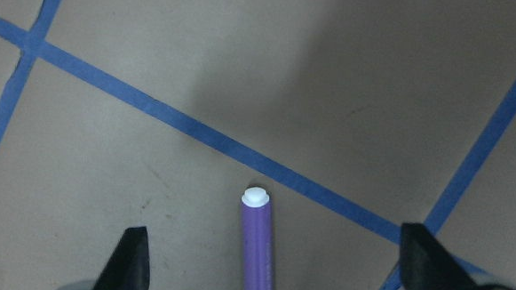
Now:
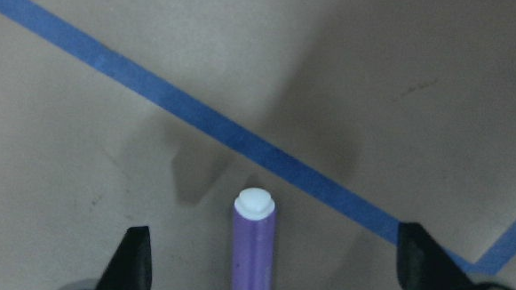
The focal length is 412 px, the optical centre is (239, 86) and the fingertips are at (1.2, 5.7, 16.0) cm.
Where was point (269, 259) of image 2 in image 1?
[269, 236]
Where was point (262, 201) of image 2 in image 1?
[260, 194]
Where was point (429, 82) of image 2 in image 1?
[363, 106]
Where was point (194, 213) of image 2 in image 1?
[213, 210]
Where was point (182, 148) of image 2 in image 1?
[204, 162]
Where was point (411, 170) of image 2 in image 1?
[360, 167]
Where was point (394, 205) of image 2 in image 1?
[352, 193]
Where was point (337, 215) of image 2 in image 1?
[314, 203]
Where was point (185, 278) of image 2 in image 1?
[209, 260]
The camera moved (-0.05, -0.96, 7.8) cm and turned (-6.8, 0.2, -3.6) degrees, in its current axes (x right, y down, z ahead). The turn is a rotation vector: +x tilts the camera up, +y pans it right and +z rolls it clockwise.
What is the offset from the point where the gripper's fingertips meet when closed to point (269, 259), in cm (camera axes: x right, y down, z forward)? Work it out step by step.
Same point in image 1: (269, 236)
Lens distortion: small
Corrected for the turn = (269, 236) rotated by (6.8, -0.2, 3.6) degrees = (259, 184)
Parallax in y = 184 - 259 = -75 px
Pixels from centre = 184 - 86 = 98 px
Depth = (focal length × move down - pixels from centre × move ahead) / parallax = (412 × (-0.96) - 98 × 7.8) / (-75) = (-395.52 - 764.4) / (-75) = -1159.92 / (-75) = 15.5 cm
Right of the camera = (x - centre x) × depth / focal length = (269 - 239) × 15.5 / 412 = 1.1 cm
Down from the camera = (y - centre y) × depth / focal length = (259 - 86) × 15.5 / 412 = 6.5 cm
Offset = (right, down, depth) - fingertips = (1.1, 6.5, 15.5) - (1.2, 5.7, 16.0) = (-0.1, 0.8, -0.5) cm
Between the fingers? yes
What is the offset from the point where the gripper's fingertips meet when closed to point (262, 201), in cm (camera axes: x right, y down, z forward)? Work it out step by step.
Same point in image 1: (260, 194)
Lens distortion: small
Corrected for the turn = (260, 194) rotated by (6.8, -0.2, 3.6) degrees = (253, 144)
Parallax in y = 144 - 201 = -57 px
Pixels from centre = 144 - 86 = 58 px
Depth = (focal length × move down - pixels from centre × move ahead) / parallax = (412 × (-0.96) - 58 × 7.8) / (-57) = (-395.52 - 452.4) / (-57) = -847.92 / (-57) = 14.9 cm
Right of the camera = (x - centre x) × depth / focal length = (262 - 239) × 14.9 / 412 = 0.8 cm
Down from the camera = (y - centre y) × depth / focal length = (201 - 86) × 14.9 / 412 = 4.2 cm
Offset = (right, down, depth) - fingertips = (0.8, 4.2, 14.9) - (1.2, 5.7, 16.0) = (-0.4, -1.5, -1.1) cm
Between the fingers? maybe
